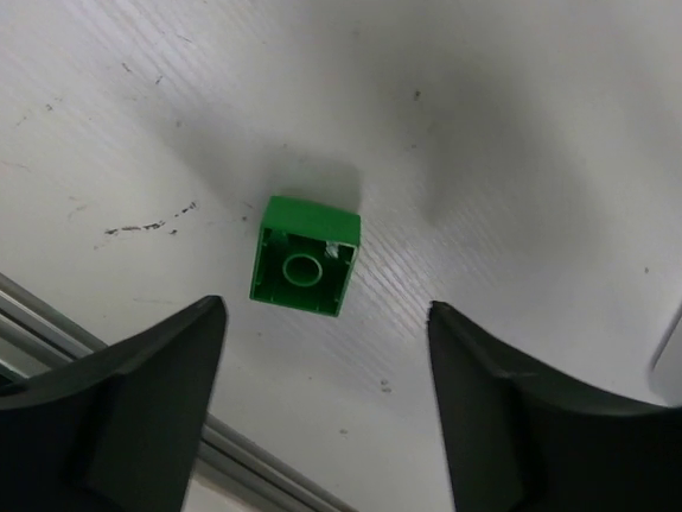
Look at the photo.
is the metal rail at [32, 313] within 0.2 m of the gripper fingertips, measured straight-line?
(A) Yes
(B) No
(A) Yes
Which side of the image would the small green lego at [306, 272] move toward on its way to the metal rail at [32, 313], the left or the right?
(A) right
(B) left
(B) left
